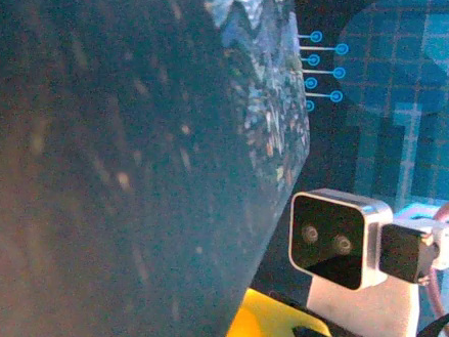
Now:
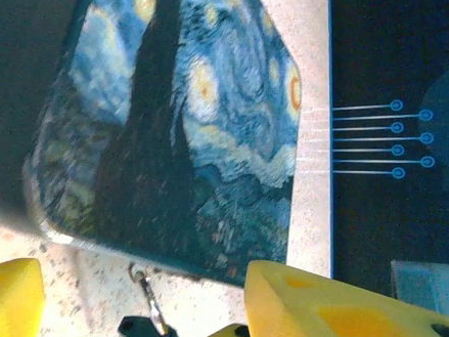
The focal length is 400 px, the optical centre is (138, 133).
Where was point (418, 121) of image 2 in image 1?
[334, 55]
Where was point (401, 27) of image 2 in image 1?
out of view
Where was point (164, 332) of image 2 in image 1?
moved
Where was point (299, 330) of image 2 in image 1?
on the gripper
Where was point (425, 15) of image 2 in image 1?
out of view
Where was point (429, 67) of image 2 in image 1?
out of view
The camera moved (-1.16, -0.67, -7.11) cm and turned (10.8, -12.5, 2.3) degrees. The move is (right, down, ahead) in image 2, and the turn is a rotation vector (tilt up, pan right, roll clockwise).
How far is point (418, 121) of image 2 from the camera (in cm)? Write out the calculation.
Same point in image 1: (334, 55)
Lens distortion: too large to triangulate
Estimated depth ≈ 62.7 cm
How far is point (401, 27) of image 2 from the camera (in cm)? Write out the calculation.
Same point in image 1: out of view, so can't triangulate
Estimated depth ≈ 65.8 cm
